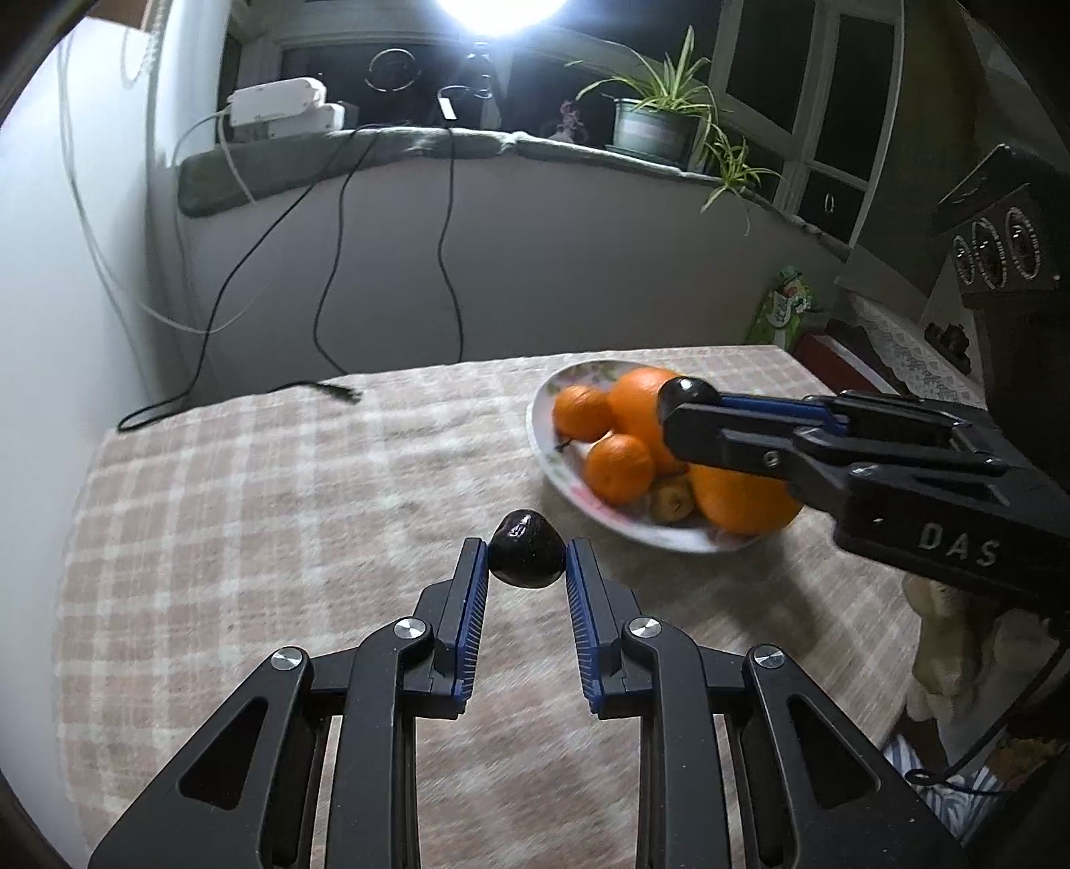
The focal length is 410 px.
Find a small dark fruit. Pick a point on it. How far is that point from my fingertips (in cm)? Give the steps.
Where the fingertips would meet: pixel (527, 552), depth ≈ 13.1 cm
Small dark fruit: pixel (525, 550), depth ≈ 11.8 cm
Ahead = object depth - fingertip depth = 11.8 - 13.1 = -1.3 cm
Right of the fingertips ≈ 0.0 cm
Down from the fingertips ≈ -0.4 cm
Straight-line distance = √(ahead² + right² + down²) = √((-1.3)² + 0.0² + (-0.4)²) = 1.4 cm
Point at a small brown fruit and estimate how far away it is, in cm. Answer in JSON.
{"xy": [673, 499], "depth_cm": 22.8}
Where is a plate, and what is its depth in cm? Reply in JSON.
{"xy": [556, 468], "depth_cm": 22.6}
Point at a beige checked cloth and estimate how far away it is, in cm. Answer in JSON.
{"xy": [268, 509], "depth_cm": 20.4}
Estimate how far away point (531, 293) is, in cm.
61.5
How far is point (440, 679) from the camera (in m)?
0.07
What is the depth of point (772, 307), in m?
0.84
